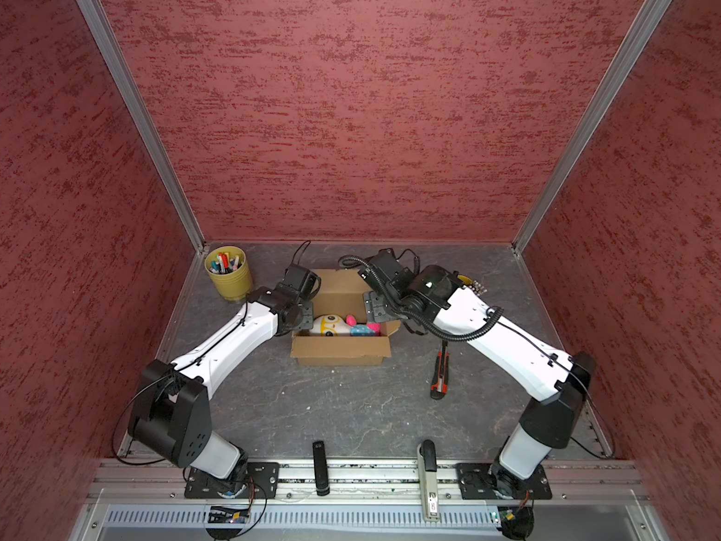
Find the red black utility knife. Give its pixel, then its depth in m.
(440, 384), 0.893 m
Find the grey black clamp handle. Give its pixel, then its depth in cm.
(427, 458), 74.3 cm
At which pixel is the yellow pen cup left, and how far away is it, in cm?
(228, 266), 100.7 cm
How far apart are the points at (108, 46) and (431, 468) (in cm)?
119.0
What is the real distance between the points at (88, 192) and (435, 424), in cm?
96.7
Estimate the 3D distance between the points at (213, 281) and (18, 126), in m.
0.522
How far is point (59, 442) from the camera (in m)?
0.660
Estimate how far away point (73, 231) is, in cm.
69.2
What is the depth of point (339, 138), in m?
0.937
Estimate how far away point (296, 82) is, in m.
0.827
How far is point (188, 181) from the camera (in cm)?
106.5
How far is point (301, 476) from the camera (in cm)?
77.2
